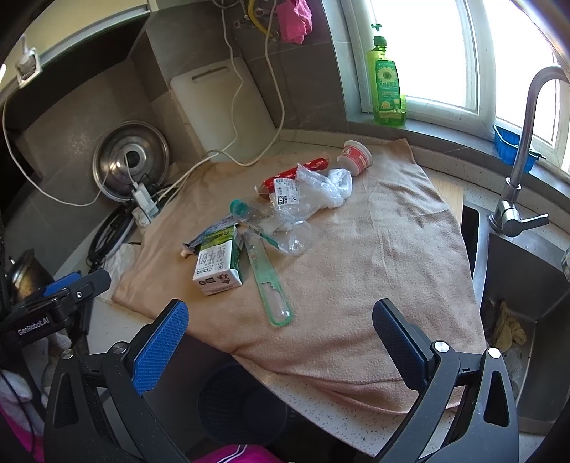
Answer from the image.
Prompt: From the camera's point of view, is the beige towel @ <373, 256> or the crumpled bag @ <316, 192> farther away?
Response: The crumpled bag is the farther one.

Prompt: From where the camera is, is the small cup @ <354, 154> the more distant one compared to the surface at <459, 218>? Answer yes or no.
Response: Yes.

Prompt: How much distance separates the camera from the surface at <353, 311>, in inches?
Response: About 9.3in.

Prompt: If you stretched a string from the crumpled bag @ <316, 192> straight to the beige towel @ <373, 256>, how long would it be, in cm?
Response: Roughly 14.9cm.

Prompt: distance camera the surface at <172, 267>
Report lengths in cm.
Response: About 38.6cm.

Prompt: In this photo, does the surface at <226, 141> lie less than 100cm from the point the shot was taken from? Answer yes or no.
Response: Yes.

